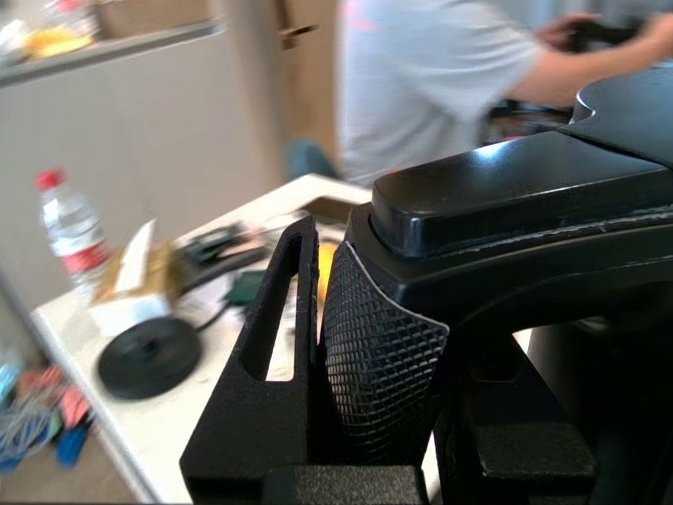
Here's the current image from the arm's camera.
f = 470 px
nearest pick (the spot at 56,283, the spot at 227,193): spot at 56,283
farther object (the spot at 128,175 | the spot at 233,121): spot at 233,121
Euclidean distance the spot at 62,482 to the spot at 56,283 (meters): 0.70
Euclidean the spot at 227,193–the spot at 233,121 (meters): 0.33
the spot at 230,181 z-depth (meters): 2.18
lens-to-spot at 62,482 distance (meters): 1.46
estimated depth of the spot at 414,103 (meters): 0.94
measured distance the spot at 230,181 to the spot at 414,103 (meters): 1.40
